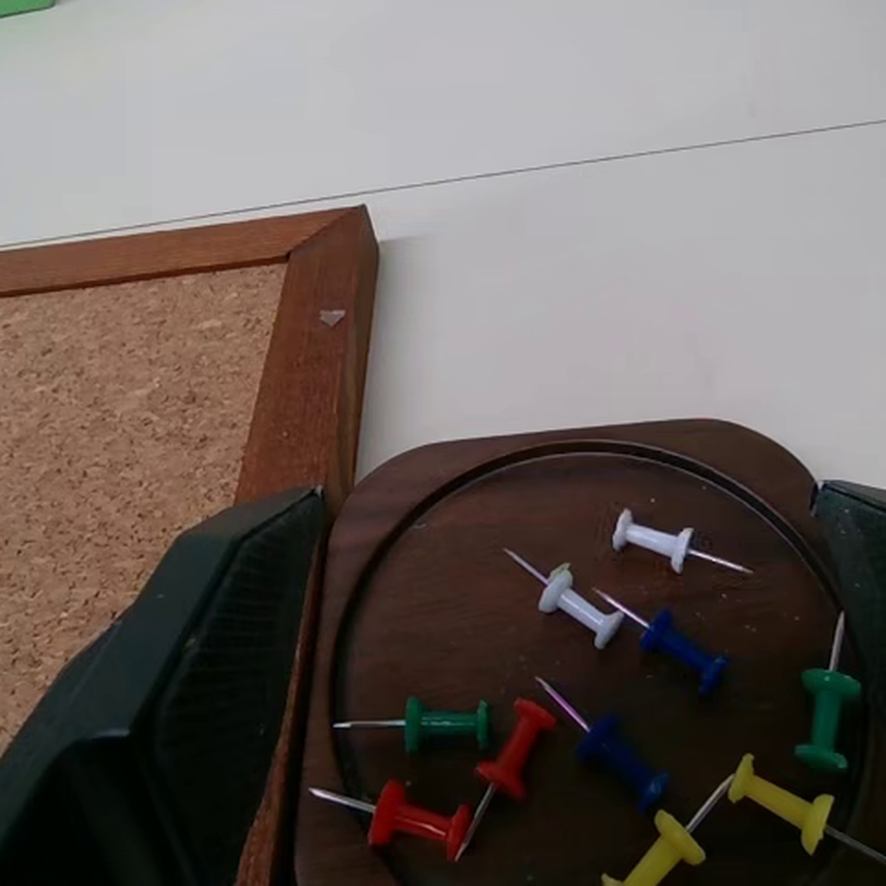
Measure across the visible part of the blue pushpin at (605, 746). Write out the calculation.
Physical size ≈ 2.2 cm
Edge pixels: (562, 696), (655, 804)
Size in the image = √((655 - 562)² + (804 - 696)²) = 143 px
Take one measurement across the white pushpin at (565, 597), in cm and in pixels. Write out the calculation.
Physical size ≈ 2.4 cm
Edge pixels: (514, 552), (611, 637)
Size in the image = √((611 - 514)² + (637 - 552)²) = 129 px
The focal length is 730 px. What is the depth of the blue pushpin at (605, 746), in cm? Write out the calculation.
Depth = focal length · physical size / size in the image = 730 · 2.2 / 143 = 11.2 cm
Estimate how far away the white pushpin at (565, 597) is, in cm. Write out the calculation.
Depth = focal length · physical size / size in the image = 730 · 2.4 / 129 = 13.6 cm
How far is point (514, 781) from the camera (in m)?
0.114
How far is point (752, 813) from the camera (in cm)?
10.8
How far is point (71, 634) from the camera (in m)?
0.132
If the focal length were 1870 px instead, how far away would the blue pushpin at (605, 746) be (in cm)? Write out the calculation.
Depth = focal length · physical size / size in the image = 1870 · 2.2 / 143 = 28.8 cm
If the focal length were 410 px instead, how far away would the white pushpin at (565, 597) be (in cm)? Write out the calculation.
Depth = focal length · physical size / size in the image = 410 · 2.4 / 129 = 7.6 cm
